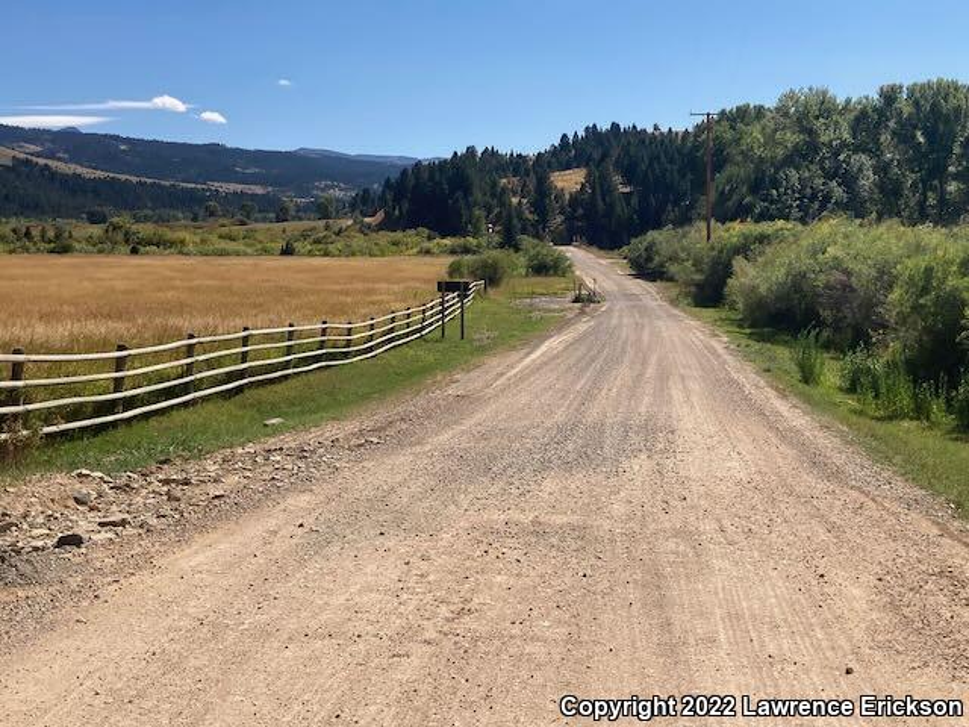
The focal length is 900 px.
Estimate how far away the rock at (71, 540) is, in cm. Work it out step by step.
Endpoints: (55, 541), (84, 540)
True size ≈ 24.2 cm
Size in pixels = √((84 - 55)² + (541 - 540)²) = 29 px
Distance from the camera = focal length · true size / size in pixels = 900 · 24.2 / 29 = 751.0 cm
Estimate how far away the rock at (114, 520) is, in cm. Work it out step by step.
Endpoints: (97, 522), (130, 520)
True size ≈ 31.0 cm
Size in pixels = √((130 - 97)² + (522 - 520)²) = 33 px
Distance from the camera = focal length · true size / size in pixels = 900 · 31.0 / 33 = 845.5 cm
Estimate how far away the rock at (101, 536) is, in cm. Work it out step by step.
Endpoints: (88, 540), (117, 535)
True size ≈ 25.7 cm
Size in pixels = √((117 - 88)² + (540 - 535)²) = 29 px
Distance from the camera = focal length · true size / size in pixels = 900 · 25.7 / 29 = 797.6 cm
